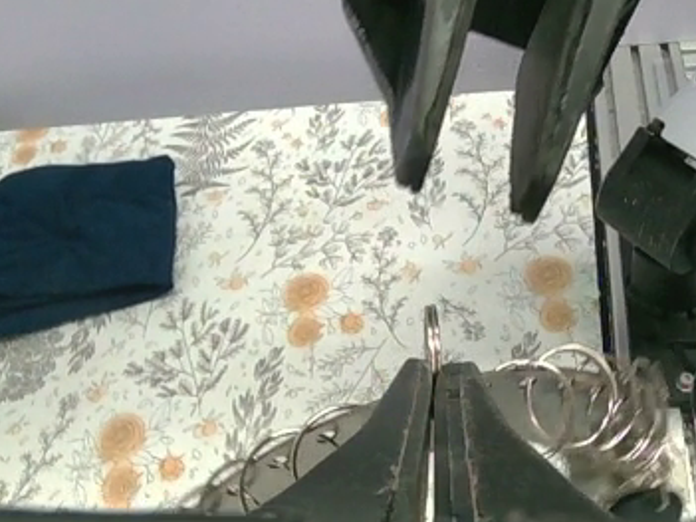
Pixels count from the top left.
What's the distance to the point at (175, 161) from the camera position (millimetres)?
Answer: About 814 mm
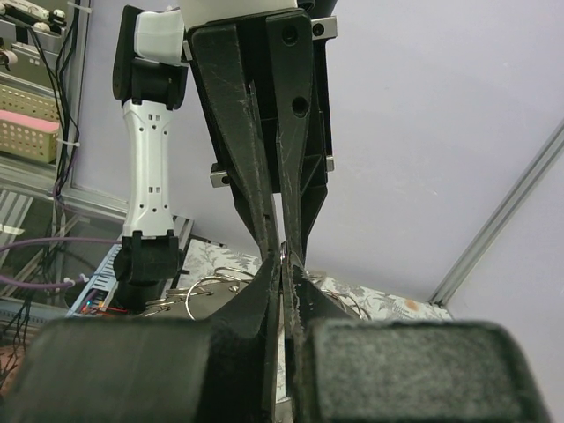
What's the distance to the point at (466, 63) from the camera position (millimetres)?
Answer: About 706 mm
